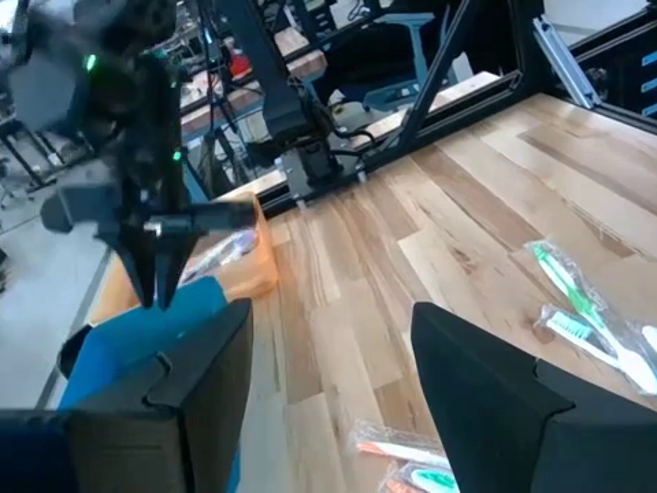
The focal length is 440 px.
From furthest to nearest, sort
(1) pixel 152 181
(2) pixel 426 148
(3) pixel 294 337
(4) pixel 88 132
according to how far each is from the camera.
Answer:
(2) pixel 426 148, (3) pixel 294 337, (1) pixel 152 181, (4) pixel 88 132

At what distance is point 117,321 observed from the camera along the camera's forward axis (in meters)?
0.539

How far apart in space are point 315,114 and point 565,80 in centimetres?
35.6

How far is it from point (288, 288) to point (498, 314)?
0.261m

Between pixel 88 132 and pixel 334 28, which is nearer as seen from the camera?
pixel 88 132

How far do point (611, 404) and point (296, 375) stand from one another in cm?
40.8

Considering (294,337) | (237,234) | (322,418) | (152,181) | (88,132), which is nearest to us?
(88,132)

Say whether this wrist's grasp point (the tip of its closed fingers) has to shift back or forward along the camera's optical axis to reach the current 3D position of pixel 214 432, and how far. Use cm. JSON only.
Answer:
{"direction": "back", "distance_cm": 4.4}

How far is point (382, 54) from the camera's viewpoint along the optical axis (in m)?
1.732

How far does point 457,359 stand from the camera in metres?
0.084

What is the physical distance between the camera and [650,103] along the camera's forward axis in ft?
2.441

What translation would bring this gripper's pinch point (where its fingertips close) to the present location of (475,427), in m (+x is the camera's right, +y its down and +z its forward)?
(0.023, 0.012, -0.032)

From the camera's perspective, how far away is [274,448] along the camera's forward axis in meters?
0.390

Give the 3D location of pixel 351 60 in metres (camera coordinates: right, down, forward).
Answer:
(0.084, -0.711, 1.711)

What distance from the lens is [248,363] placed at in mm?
88

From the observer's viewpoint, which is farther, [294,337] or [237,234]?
[237,234]

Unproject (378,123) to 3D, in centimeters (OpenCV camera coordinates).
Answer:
(9.0, -22.6, 82.6)

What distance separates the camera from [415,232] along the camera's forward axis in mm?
560

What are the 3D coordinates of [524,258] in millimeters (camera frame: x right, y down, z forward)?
(196, 12, 457)

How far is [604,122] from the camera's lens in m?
0.589

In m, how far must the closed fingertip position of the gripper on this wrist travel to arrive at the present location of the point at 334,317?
0.391

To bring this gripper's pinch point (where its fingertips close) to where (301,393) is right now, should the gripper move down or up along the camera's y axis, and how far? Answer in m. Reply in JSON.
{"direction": "down", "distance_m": 0.122}

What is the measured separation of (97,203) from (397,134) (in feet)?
1.686

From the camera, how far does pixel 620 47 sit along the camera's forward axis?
2.279 feet

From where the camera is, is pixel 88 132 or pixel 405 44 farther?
pixel 405 44

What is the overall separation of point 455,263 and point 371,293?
96mm

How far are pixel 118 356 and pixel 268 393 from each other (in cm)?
24.2
